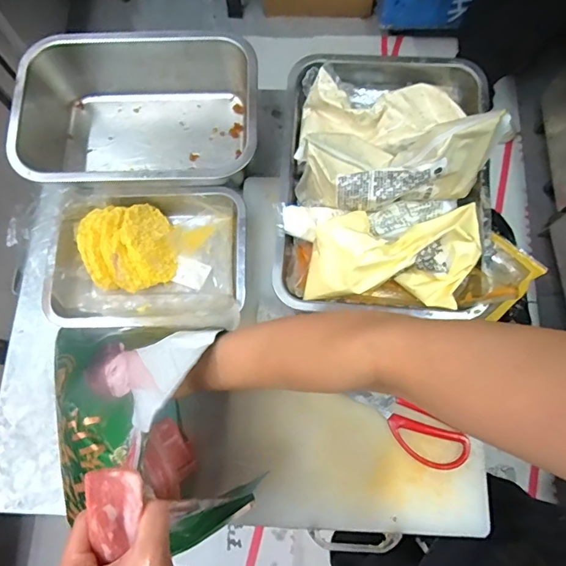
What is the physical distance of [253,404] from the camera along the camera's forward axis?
20.85 inches

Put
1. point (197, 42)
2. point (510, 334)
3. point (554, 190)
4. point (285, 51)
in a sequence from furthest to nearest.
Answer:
1. point (285, 51)
2. point (554, 190)
3. point (197, 42)
4. point (510, 334)

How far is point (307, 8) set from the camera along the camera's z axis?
1.570m

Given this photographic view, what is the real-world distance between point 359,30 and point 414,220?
132.7cm

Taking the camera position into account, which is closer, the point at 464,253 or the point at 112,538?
the point at 112,538

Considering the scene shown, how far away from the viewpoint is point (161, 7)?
5.197ft

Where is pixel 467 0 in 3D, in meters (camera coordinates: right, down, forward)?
(0.566, -0.865, 1.393)

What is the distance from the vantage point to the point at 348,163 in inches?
21.17

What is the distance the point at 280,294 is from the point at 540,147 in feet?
4.150

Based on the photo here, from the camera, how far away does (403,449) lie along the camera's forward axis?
1.734ft

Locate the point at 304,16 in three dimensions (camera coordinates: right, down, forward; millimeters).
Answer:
(74, -938, 1604)

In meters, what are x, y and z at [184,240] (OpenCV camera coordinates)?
(-0.132, -0.057, 0.611)

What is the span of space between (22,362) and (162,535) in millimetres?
375

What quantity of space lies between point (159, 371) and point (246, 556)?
100.6 centimetres

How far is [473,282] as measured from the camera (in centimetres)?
54.4

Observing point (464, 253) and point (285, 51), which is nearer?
point (464, 253)

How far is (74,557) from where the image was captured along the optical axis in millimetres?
308

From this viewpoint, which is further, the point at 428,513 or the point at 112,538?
the point at 428,513

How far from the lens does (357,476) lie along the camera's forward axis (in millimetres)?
527

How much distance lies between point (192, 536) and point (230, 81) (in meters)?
0.578

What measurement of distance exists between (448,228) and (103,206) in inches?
17.22

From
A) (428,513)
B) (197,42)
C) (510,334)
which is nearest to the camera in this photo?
(510,334)

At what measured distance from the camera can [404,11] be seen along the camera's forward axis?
1.487 metres
